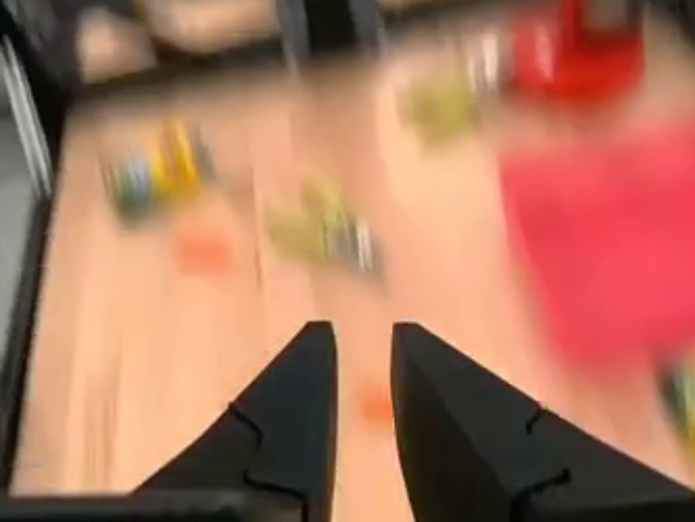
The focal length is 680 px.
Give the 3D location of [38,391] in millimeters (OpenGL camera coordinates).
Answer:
(-284, -120, -608)

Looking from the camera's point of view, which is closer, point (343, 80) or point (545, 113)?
point (545, 113)

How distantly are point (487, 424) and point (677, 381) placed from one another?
0.50 metres

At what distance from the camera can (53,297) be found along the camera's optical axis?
26.24 inches

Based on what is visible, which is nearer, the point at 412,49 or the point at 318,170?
the point at 318,170

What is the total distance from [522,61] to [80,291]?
51.1cm

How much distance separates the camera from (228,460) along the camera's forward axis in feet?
0.21

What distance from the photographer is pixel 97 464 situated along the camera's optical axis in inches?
22.04

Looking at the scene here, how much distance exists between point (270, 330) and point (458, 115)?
0.31 meters

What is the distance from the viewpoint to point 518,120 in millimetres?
702

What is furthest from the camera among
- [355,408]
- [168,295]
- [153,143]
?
[153,143]

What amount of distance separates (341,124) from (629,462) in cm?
69.6

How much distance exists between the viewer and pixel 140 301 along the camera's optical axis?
648 mm

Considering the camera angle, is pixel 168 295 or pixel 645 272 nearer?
pixel 645 272

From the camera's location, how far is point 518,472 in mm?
64

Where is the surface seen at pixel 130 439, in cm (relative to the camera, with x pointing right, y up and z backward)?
(-18.4, -15.1, -56.7)

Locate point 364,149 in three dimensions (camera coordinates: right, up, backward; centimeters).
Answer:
(1.6, 11.8, -71.4)

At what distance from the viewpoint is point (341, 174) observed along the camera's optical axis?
2.292ft

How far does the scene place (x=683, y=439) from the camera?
1.651 ft

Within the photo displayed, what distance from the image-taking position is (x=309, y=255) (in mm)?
648

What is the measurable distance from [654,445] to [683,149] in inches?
10.51

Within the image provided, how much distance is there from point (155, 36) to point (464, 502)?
33.84 inches

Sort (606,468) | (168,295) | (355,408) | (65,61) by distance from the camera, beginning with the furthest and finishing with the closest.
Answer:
(65,61), (168,295), (355,408), (606,468)
